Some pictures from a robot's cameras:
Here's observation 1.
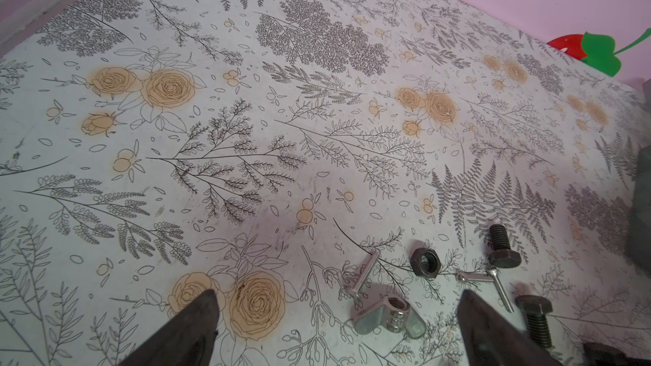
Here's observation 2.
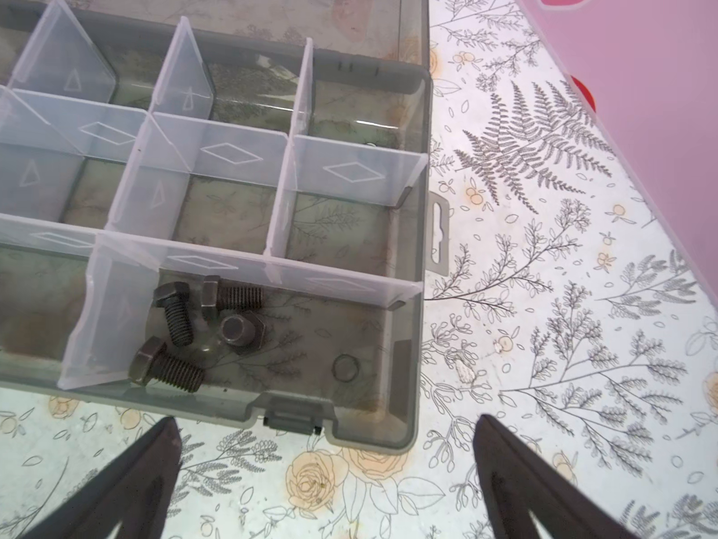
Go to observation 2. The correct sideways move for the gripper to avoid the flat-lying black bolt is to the right.
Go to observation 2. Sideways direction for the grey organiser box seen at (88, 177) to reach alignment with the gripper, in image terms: right.
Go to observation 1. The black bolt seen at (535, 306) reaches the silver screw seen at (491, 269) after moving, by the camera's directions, 0.027 m left, 0.021 m up and 0.016 m forward.
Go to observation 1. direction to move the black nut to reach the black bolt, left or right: right
